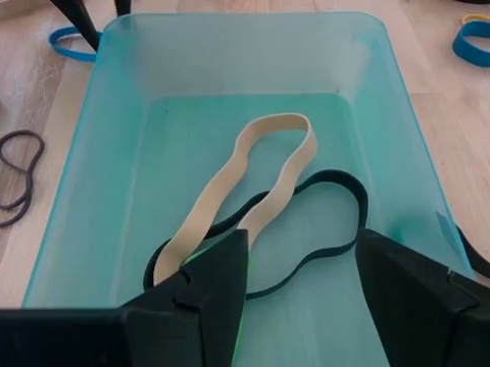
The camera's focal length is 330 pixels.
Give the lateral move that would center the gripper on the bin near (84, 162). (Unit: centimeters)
10.9 left
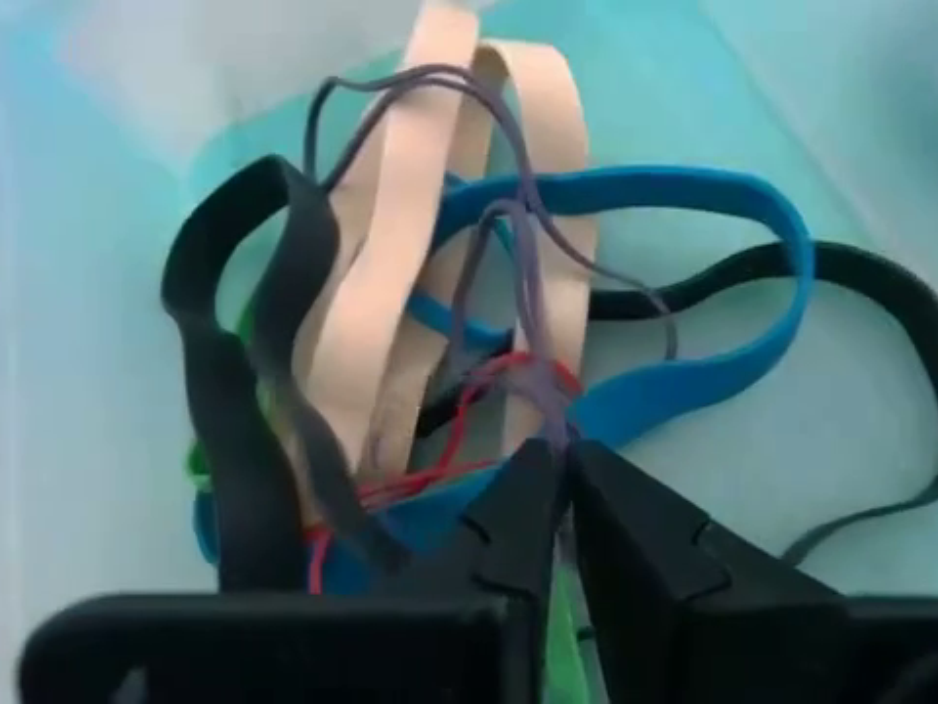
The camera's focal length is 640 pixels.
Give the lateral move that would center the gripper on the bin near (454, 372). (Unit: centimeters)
2.1 left
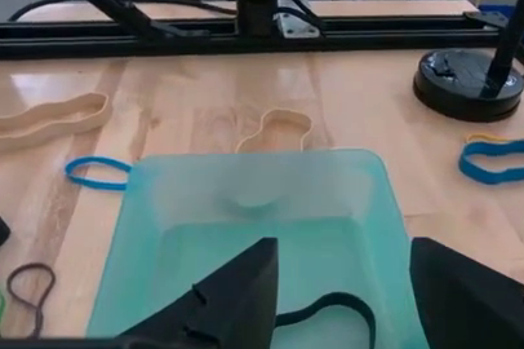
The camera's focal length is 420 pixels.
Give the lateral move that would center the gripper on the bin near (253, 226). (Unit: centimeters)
5.2 left
